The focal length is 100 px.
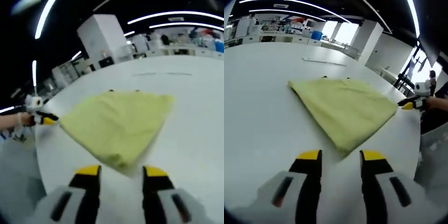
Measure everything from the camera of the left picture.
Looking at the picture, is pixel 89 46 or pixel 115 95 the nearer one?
pixel 115 95

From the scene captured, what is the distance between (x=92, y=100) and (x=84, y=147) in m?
0.229

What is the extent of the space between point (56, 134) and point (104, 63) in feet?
8.883

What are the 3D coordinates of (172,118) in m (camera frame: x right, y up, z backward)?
(0.116, -0.011, -0.163)

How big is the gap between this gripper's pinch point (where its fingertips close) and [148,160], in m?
0.032

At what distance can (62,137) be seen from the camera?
27.2 centimetres

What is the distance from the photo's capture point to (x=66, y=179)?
144 millimetres

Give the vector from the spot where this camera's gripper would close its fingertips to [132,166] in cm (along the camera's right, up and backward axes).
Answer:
(0.8, -1.4, -0.3)

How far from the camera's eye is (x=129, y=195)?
90mm

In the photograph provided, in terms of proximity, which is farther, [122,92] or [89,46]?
[89,46]

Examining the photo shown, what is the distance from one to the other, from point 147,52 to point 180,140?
2461mm

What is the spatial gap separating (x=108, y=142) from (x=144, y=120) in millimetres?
83

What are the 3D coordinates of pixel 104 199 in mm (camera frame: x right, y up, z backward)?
(-13, -120, -96)

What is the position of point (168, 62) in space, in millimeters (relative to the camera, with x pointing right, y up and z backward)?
(357, 332, -500)

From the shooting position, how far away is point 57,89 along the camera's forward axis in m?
4.995

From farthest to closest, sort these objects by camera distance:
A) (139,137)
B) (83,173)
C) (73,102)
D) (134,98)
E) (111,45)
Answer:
(111,45) > (73,102) > (134,98) > (139,137) > (83,173)

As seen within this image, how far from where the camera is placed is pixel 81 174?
0.081 meters

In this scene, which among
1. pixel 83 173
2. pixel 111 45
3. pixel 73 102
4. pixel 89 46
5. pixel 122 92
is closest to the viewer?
pixel 83 173

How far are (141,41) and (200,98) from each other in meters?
2.436

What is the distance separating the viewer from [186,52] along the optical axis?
2.873 m

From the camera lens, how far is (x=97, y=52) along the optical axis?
266.0 cm

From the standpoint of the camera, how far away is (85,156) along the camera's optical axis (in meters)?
0.178

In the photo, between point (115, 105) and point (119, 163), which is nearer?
point (119, 163)

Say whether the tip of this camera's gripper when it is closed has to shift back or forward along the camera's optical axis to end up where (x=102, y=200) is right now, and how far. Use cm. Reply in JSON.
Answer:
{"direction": "back", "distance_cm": 2.6}

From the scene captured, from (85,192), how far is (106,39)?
3.073 metres

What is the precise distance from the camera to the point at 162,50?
1.748 metres

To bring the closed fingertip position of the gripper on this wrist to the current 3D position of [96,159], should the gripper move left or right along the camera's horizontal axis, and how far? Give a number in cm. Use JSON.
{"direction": "left", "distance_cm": 5.0}
